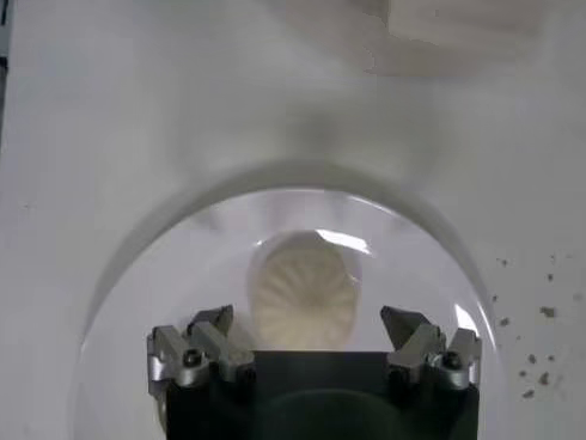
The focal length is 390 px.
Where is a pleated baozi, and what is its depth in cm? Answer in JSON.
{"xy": [304, 291], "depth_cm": 29.5}
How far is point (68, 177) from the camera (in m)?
0.289
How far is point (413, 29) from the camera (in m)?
0.323
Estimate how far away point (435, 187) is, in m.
0.321
